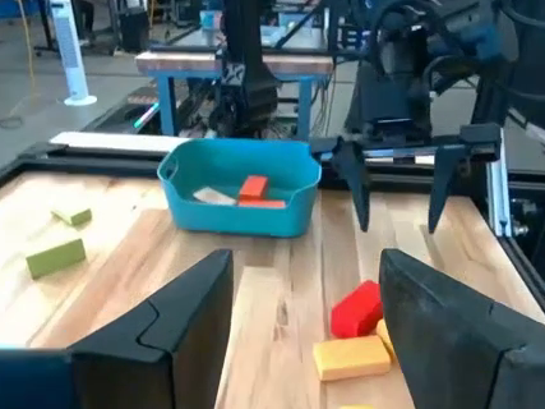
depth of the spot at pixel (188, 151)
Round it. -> about 23 inches
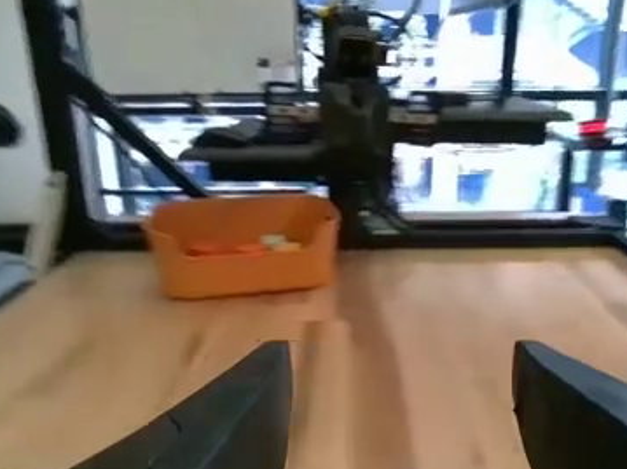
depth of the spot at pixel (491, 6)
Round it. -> about 53 inches
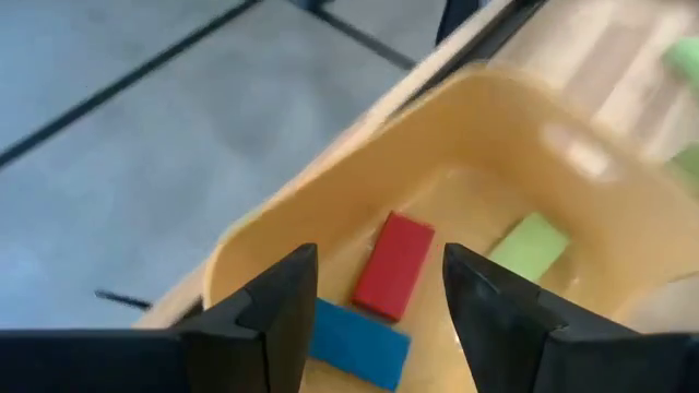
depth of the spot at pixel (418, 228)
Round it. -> about 8 inches
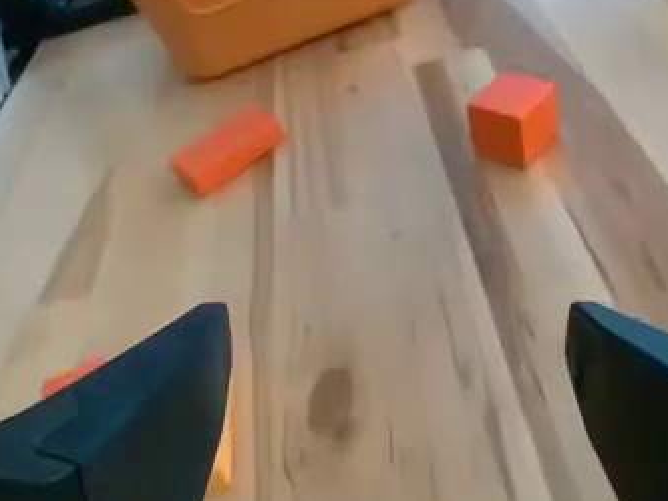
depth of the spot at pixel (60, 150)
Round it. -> about 17 inches
